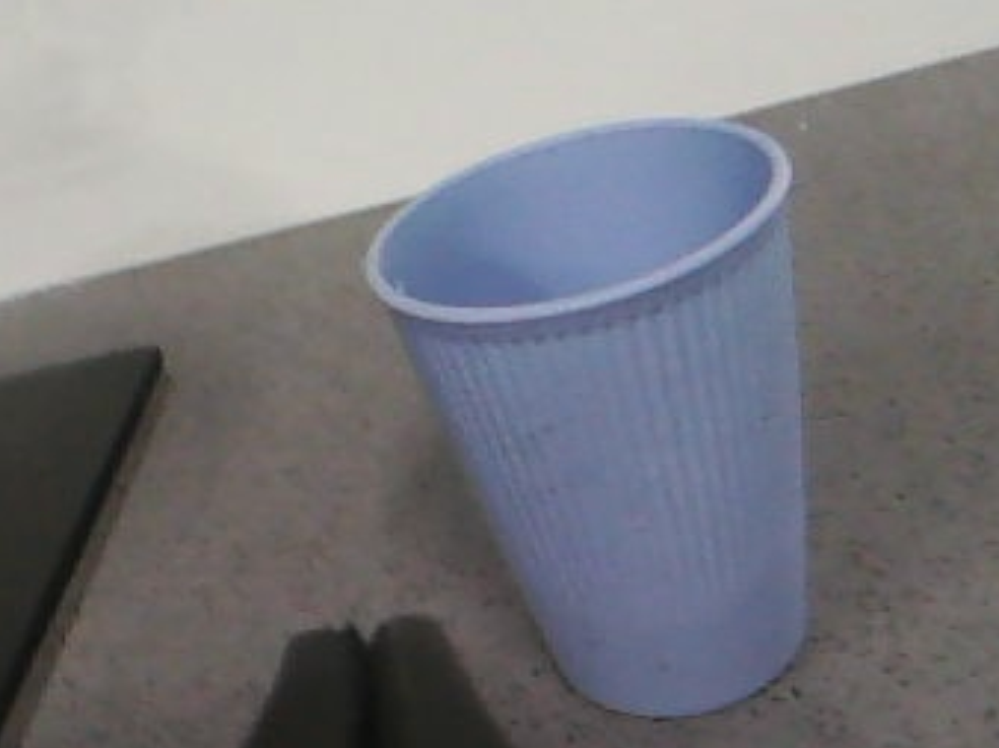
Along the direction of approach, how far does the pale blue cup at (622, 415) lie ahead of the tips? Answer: 13.2cm in the pointing direction.
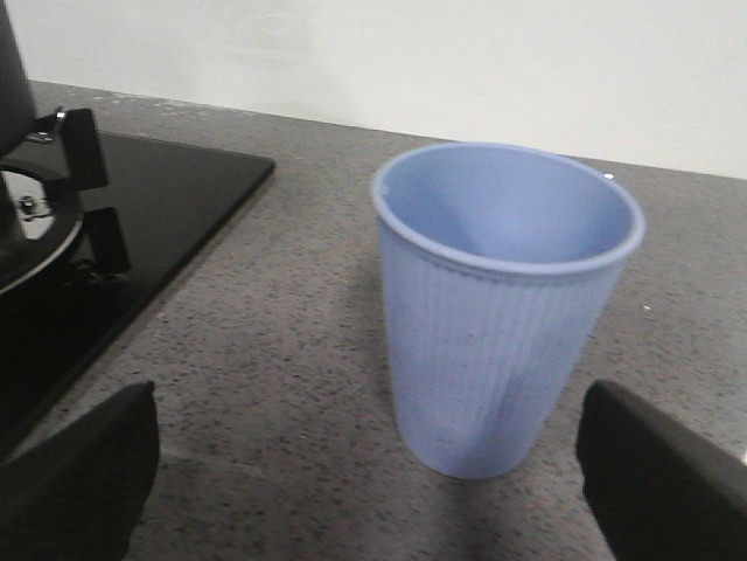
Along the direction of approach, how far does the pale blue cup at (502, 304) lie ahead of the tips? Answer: 4.0cm in the pointing direction.
